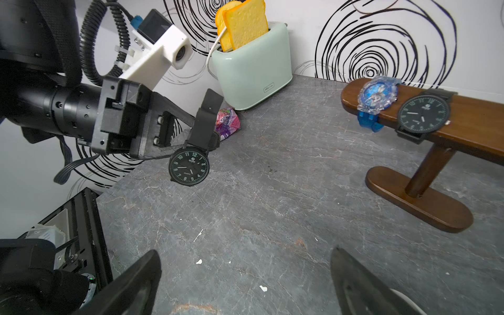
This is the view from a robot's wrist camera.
Q1. how much further does the gripper need to advance to be level with the watch near 378,91
I need it in meters.
A1. approximately 0.159m

Q2. Should the jaws be shifted right to match up with the watch near 378,91? (yes/no)
A2. yes

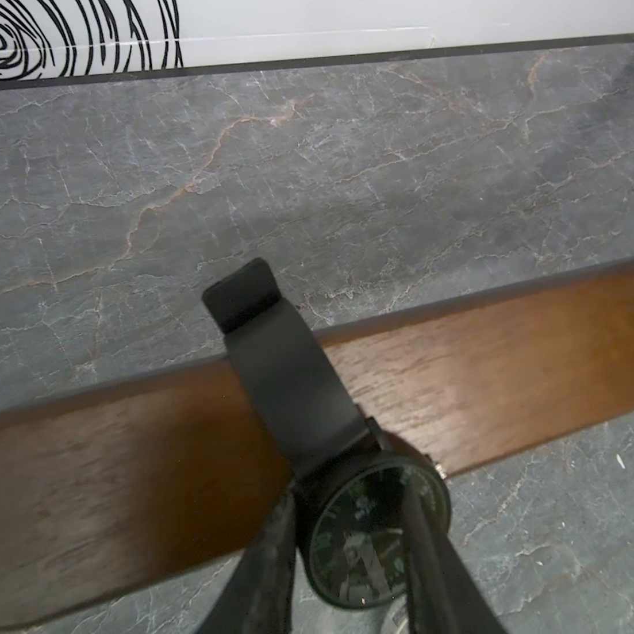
Q3. Should the jaws be shifted right to match up with the dark brown wooden T-shaped stand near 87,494? (yes/no)
A3. no

